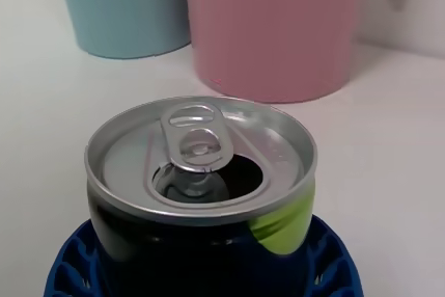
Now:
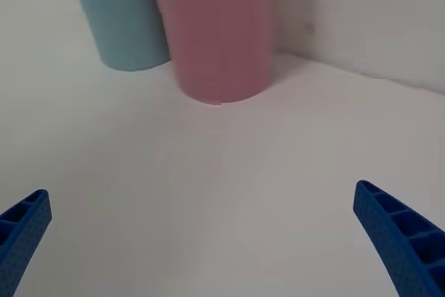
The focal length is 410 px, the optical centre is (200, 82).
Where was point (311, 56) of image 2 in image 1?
[397, 45]
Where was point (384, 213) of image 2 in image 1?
on the gripper
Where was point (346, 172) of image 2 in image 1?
out of view
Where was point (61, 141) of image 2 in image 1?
[2, 159]
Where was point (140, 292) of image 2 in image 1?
out of view
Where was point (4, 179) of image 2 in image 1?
out of view
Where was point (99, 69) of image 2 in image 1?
[75, 56]
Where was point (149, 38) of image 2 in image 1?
[157, 9]
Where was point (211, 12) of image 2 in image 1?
out of view
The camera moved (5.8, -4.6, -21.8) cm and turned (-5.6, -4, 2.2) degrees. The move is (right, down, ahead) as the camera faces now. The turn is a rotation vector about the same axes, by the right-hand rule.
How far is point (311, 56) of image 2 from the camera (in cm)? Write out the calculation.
Match in image 1: (397, 45)
Lens distortion: small
Corrected for the turn = (397, 45) rotated by (5.6, 4, -2.2) degrees = (434, -7)
Parallax in x = 434 - 311 = 123 px
Pixels from centre = 434 - 200 = 234 px
Depth = (focal length × move right - pixels from centre × move ahead) / parallax = (410 × 5.8 - 234 × (-21.8)) / 123 = (2378 - (-5101.2)) / 123 = 7479.2 / 123 = 60.8 cm
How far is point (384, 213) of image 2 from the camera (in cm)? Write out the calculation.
Match in image 1: it moves with the camera, so can't triangulate
Depth by eye ≈ 12.1 cm
